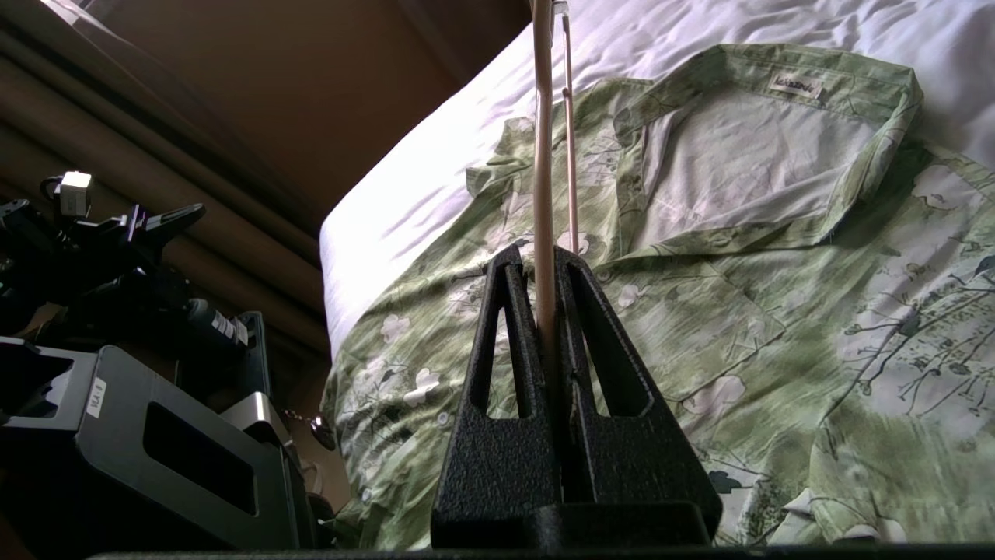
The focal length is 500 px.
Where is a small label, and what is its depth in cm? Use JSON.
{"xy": [803, 86], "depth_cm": 44.4}
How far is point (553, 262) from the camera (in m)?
0.112
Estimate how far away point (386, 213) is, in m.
0.774
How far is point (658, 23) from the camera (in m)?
0.664
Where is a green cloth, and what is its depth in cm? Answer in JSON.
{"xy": [789, 228], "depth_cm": 39.7}
